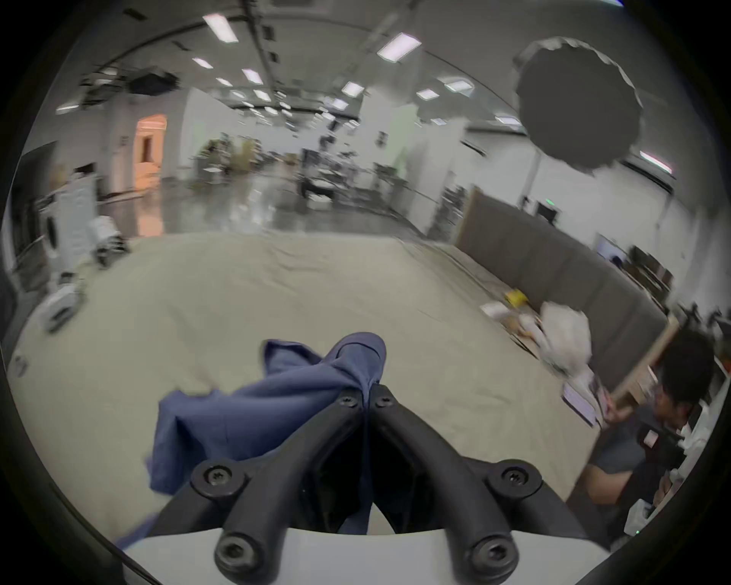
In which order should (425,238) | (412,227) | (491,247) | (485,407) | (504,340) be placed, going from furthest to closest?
(412,227), (425,238), (491,247), (504,340), (485,407)

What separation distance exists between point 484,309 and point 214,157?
6487mm

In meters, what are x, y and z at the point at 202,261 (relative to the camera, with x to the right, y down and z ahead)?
(-0.514, -0.101, 0.550)

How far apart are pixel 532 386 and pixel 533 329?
0.27 meters

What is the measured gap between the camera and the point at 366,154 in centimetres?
482.2

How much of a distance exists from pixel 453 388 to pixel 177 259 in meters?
0.86

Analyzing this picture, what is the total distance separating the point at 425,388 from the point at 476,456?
0.529 feet

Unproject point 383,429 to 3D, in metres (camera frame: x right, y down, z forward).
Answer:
(0.007, 0.053, 0.073)

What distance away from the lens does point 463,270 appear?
2.906ft

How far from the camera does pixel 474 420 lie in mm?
319

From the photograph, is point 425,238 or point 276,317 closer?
point 276,317

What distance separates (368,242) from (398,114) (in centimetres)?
403.1

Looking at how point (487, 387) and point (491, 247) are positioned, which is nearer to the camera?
point (487, 387)

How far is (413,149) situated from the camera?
3163 millimetres

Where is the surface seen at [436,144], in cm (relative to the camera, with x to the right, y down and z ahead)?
(102.0, -215.5, 253.5)

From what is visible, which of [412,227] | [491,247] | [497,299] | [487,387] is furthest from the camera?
[412,227]

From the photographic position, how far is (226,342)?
1.139 ft

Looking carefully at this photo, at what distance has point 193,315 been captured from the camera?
0.37 meters

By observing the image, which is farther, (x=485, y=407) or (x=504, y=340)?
(x=504, y=340)

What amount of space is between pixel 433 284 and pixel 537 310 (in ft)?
1.58

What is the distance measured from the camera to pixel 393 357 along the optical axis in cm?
41.8

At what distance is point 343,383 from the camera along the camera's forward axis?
0.341 feet

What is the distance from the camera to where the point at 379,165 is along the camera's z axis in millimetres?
3317
